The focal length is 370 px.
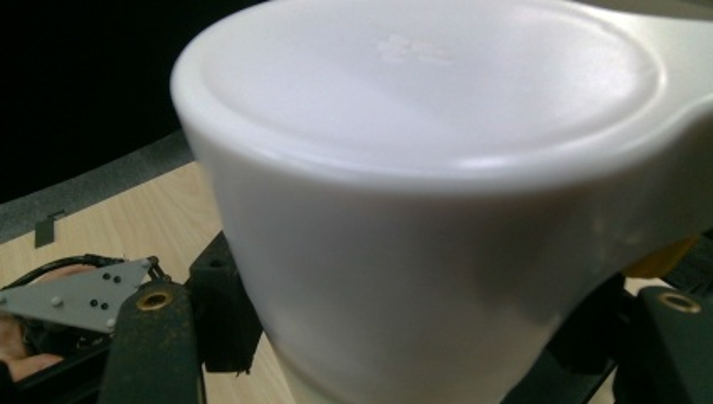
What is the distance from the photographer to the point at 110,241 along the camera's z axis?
41.9 centimetres

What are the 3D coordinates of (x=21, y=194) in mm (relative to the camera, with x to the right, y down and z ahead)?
(-1051, -22, 1140)

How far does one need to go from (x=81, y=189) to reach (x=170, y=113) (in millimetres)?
386

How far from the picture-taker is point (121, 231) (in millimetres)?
428

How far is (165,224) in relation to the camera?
1.419ft

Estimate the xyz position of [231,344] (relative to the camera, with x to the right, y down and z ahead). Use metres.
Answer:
(-0.026, 0.030, 0.077)

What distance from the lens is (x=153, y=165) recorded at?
4.308 ft

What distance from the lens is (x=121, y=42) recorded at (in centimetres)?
107.0

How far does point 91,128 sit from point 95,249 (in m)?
0.974

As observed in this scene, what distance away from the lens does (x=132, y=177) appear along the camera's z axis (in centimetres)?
126.3

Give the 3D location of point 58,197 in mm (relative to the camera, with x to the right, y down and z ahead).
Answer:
(-975, -12, 1186)

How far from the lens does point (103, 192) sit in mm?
1208

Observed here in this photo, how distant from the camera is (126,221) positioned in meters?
0.438

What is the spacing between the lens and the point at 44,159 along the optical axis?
112.2 centimetres

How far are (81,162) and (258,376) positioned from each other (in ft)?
4.065
